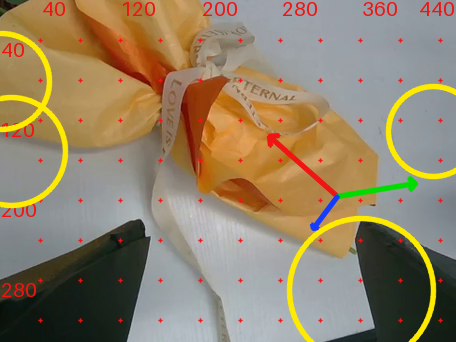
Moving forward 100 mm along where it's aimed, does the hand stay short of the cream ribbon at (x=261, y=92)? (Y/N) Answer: Y
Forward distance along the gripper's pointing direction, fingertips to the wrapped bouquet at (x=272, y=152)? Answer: 169 mm from the fingertips.
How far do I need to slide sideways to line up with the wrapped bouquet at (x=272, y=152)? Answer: Should be 17 mm to the right.
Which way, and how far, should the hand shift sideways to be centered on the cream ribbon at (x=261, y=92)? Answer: Approximately 6 mm to the right.
